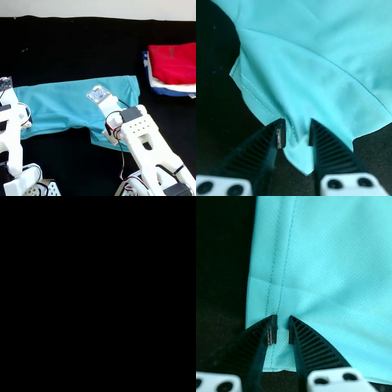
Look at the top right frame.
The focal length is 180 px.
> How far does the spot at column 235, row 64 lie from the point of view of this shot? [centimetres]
roughly 15.5 centimetres
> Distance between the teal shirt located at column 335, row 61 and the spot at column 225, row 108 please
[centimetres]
roughly 10.4 centimetres
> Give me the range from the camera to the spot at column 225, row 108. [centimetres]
roughly 16.7 centimetres
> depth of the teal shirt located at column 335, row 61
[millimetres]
roughly 147 millimetres
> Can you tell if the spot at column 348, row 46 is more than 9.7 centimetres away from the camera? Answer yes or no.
yes
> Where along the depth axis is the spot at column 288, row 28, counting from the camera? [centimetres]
roughly 14.0 centimetres
